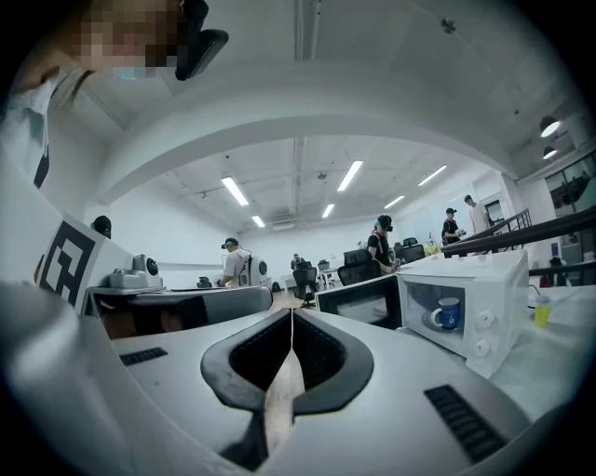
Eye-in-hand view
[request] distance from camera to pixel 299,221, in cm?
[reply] 551.0
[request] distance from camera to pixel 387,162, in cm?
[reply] 339.3
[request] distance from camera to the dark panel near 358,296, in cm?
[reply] 47.7
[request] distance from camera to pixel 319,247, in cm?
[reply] 538.5
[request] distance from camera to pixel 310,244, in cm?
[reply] 540.4
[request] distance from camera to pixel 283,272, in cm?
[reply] 524.2
